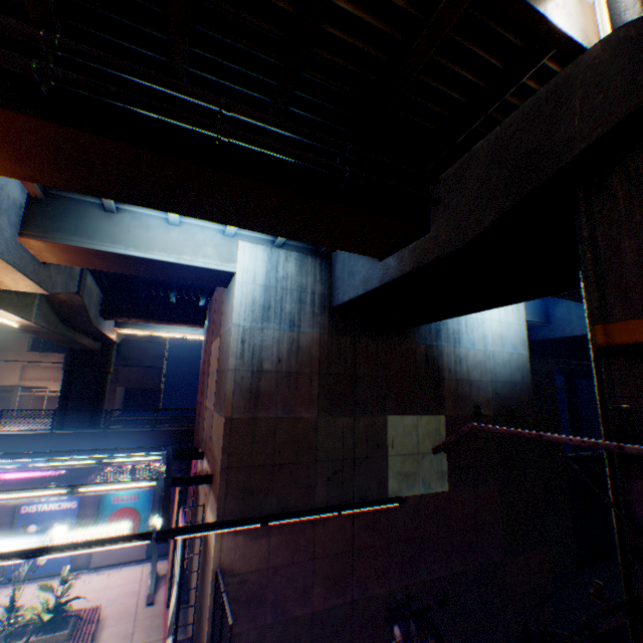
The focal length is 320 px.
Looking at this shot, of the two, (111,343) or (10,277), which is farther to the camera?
(111,343)

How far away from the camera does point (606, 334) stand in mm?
4812

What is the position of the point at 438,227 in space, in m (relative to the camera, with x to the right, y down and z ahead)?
(2.74, -2.20, 7.53)

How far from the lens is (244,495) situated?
1005 cm

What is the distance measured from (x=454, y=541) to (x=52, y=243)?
17584 millimetres

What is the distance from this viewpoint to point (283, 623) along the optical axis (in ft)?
32.5

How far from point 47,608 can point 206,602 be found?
7.33 meters

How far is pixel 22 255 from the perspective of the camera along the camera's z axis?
9117mm

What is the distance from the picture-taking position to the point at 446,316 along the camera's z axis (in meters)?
10.5

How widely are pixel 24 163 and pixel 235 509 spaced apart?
993 cm

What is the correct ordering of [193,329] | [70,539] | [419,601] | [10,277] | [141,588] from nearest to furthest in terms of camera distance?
[10,277]
[419,601]
[141,588]
[70,539]
[193,329]

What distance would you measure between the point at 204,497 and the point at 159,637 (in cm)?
607

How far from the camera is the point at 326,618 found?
34.3 feet

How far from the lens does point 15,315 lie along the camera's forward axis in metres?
12.4

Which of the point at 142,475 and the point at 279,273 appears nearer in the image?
the point at 279,273

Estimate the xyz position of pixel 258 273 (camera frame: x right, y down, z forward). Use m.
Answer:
(-2.24, -1.70, 11.45)

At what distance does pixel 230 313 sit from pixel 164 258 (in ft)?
9.04

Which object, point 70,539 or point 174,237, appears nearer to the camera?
point 174,237

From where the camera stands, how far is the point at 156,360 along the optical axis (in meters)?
38.6

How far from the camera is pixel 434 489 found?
13.0 m

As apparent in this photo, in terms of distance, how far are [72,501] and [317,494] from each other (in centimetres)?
1520

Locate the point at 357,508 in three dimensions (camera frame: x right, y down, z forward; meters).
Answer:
(1.07, 5.61, 9.62)

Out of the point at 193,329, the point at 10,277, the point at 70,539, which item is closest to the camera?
the point at 10,277
